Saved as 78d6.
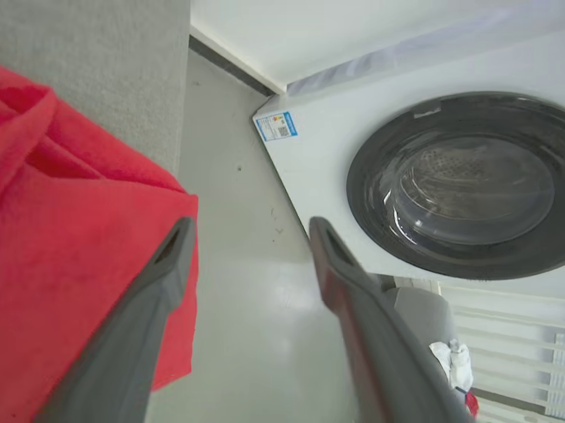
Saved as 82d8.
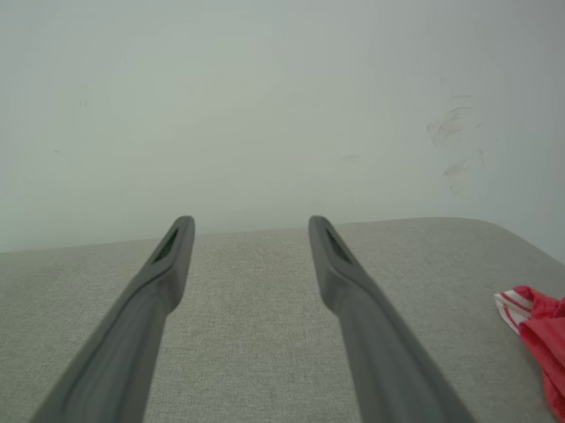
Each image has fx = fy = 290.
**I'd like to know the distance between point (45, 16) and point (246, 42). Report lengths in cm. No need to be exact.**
39 centimetres

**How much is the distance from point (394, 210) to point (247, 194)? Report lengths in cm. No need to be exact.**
33 centimetres

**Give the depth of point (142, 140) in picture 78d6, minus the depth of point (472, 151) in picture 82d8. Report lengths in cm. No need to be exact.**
-45 centimetres

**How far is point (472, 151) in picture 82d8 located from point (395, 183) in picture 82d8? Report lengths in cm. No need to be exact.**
16 centimetres

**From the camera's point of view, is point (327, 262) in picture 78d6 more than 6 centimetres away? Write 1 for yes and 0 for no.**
1

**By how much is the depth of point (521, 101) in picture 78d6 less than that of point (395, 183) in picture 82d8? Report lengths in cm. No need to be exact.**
18 centimetres

